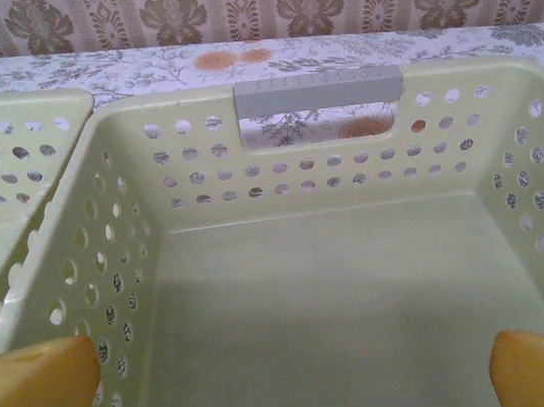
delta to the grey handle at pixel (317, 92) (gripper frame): right 0.013 m, up 0.041 m and forward 0.118 m
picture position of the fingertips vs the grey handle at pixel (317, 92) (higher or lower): lower
